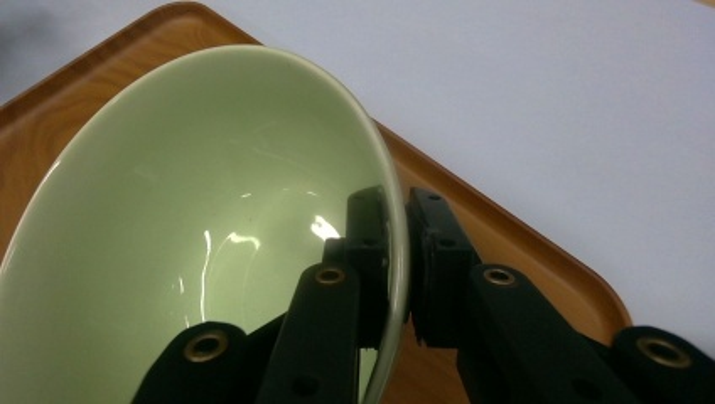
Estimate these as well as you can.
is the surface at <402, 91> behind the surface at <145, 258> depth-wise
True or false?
True
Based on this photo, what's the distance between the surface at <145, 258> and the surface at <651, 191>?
25.8 centimeters
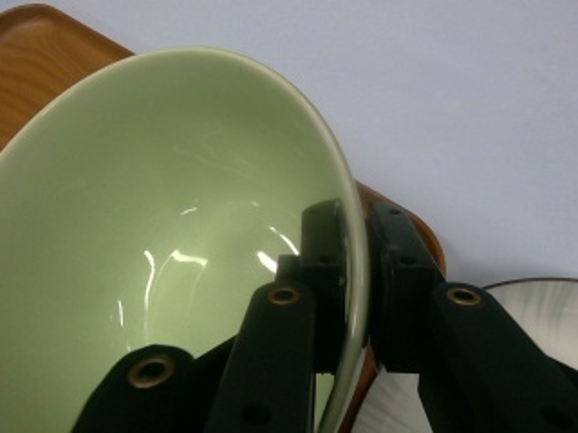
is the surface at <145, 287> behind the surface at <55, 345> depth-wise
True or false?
True
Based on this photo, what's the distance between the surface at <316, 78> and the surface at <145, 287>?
17.4 centimeters
